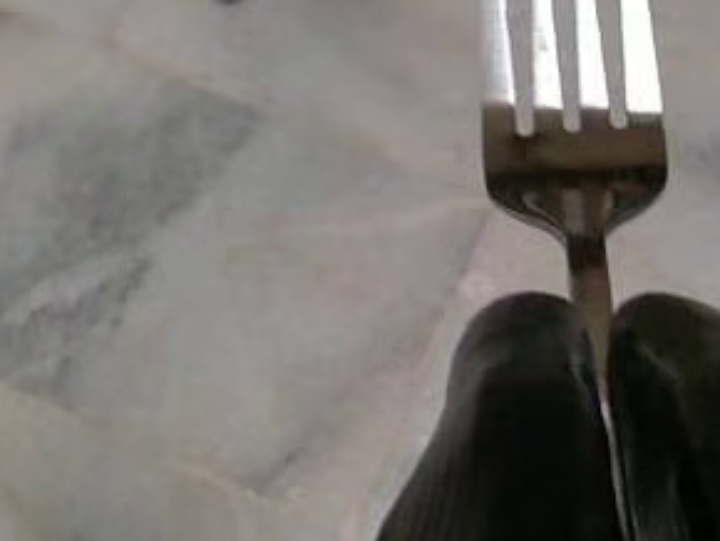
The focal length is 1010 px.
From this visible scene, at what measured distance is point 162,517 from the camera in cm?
67.4

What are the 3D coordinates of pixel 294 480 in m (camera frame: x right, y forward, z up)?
(-0.044, 0.670, -0.139)

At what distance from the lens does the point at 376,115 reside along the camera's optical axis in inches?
28.85

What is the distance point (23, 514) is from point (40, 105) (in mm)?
302

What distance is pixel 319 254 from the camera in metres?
0.71

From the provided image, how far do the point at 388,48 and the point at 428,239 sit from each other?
15.4 cm

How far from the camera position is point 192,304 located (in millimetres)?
710

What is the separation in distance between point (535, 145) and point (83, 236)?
2.141 ft

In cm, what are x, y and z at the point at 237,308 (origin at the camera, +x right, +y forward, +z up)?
(-8.6, 70.6, -2.6)

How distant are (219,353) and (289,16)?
26.5 centimetres

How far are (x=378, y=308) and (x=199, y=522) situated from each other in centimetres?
18.5

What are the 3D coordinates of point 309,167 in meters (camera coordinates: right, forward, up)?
(-0.037, 0.728, 0.076)

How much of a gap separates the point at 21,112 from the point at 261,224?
8.32 inches

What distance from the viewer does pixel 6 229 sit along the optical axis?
745 millimetres

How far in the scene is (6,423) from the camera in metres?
0.70

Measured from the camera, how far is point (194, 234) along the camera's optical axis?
2.378ft

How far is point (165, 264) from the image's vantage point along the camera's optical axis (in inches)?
28.39

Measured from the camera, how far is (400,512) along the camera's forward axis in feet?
0.24
